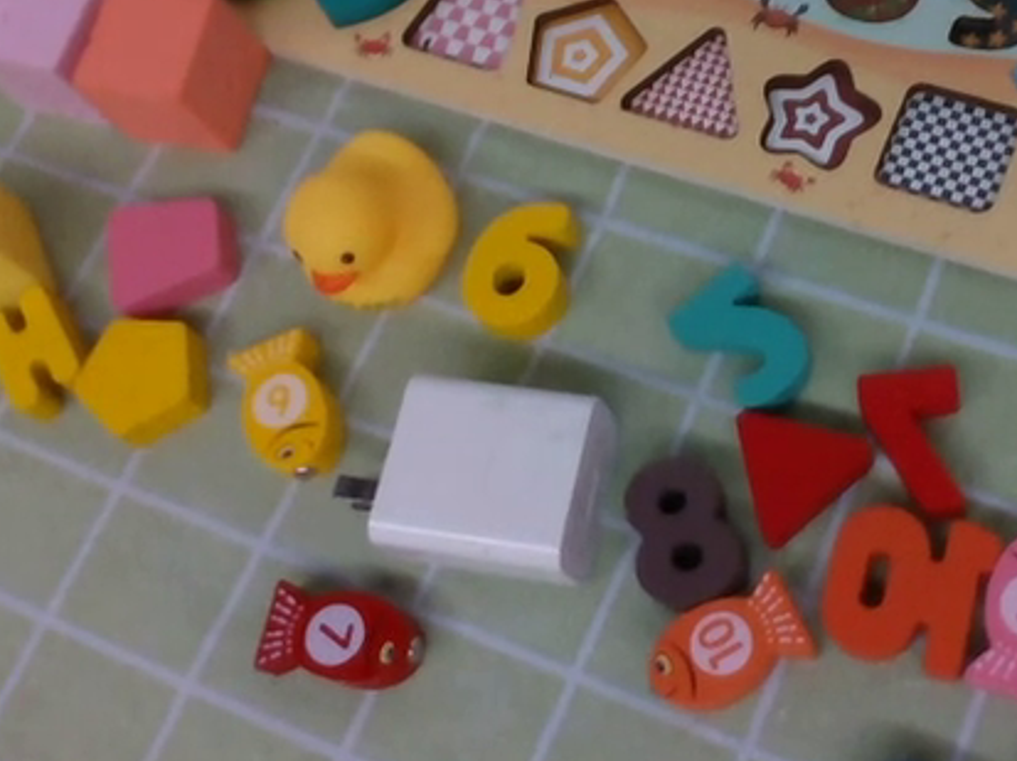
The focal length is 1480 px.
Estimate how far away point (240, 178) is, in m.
0.472
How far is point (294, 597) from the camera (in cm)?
39.4
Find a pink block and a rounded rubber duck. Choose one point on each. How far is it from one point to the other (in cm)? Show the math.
Pink block: at (171, 249), depth ≈ 44.9 cm
Rounded rubber duck: at (373, 220), depth ≈ 41.7 cm
Difference in the image plane ≈ 6.8 cm
Depth difference = 44.9 − 41.7 = 3.2 cm
Distance = √(difference in the image plane² + depth difference²) = √(6.8² + 3.2²) = 7.5 cm
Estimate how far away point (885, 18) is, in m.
0.454
